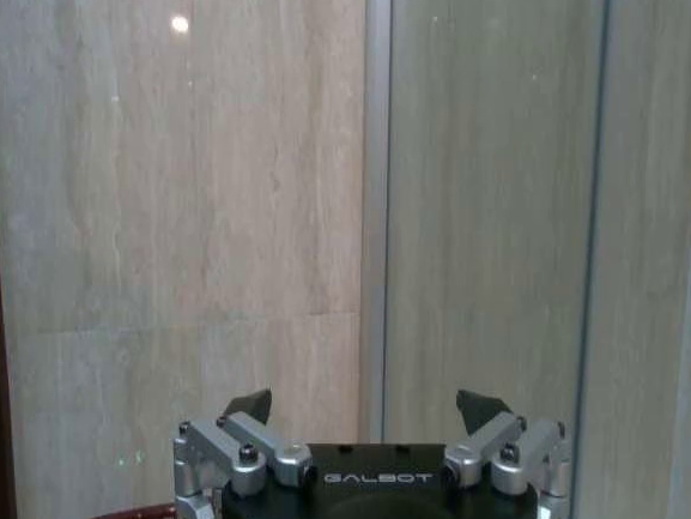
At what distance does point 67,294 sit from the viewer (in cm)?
51.7

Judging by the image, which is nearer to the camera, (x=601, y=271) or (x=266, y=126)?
(x=601, y=271)

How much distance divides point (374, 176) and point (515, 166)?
26.6 cm

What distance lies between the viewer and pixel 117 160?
527 millimetres

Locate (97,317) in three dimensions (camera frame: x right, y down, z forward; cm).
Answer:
(-34.5, 6.0, 53.0)

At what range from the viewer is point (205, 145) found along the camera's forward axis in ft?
1.844

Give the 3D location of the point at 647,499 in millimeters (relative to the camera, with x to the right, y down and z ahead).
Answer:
(219, 130, 274)

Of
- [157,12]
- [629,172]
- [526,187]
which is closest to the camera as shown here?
[629,172]

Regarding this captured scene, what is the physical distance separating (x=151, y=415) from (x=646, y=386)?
58.6cm

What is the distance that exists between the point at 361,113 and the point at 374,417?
0.373 meters

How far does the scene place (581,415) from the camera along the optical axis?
1.003 feet

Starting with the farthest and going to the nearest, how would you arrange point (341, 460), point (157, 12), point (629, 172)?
point (157, 12), point (629, 172), point (341, 460)

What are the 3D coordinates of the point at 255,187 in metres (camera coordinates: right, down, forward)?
(-0.136, -0.082, 0.588)

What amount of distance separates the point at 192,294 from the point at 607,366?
50.9 cm

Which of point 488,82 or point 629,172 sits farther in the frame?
point 488,82

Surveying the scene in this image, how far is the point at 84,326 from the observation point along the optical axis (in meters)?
0.526

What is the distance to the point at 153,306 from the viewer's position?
552mm

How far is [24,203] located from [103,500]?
1.071 ft

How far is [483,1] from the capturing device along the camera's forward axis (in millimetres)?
423

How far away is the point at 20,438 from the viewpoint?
1.672 ft

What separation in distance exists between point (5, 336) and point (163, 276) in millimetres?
200

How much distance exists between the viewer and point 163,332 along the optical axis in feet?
1.830

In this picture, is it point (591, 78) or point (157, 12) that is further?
point (157, 12)
